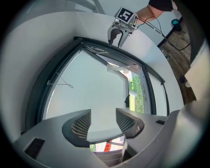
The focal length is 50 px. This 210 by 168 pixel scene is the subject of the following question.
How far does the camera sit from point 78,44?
35.0 centimetres

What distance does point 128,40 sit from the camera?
363 mm

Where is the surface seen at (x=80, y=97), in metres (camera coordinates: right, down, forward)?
(-0.183, 0.099, 0.331)

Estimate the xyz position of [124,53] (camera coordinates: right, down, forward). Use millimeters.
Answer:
(214, -336, 477)

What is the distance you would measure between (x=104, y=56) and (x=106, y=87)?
0.369m

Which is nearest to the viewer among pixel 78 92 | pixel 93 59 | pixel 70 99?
pixel 70 99

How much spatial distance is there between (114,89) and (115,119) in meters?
0.319

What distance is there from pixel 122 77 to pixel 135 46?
452 mm

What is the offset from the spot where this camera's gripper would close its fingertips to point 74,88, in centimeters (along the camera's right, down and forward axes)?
(-23.2, -1.9, 21.7)

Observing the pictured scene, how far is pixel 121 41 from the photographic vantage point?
0.644ft

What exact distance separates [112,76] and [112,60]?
0.673 feet

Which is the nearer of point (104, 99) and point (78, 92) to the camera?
point (78, 92)

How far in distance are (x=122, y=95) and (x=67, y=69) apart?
2.102 ft

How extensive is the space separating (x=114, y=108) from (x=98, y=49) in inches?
24.91

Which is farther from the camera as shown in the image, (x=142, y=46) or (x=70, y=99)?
(x=142, y=46)

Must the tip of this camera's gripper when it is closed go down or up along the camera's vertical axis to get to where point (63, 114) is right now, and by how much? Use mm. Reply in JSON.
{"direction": "down", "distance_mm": 138}

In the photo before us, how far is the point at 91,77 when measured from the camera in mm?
441

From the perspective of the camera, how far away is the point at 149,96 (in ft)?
1.215

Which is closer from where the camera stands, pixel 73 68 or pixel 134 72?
pixel 73 68

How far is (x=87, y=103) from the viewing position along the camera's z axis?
13.77 inches

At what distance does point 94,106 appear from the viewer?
14.37 inches

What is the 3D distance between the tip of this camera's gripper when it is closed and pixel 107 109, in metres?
0.362

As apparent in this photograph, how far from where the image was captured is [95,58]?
528 millimetres

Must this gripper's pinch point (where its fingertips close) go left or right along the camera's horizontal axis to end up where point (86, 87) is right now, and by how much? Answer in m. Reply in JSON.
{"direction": "left", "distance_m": 0.160}

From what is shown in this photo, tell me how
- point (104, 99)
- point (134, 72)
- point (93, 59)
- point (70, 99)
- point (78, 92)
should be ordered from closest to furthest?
point (70, 99) < point (78, 92) < point (104, 99) < point (93, 59) < point (134, 72)

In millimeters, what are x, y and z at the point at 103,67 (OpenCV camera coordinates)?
(-23, -185, 569)

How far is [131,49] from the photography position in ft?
1.438
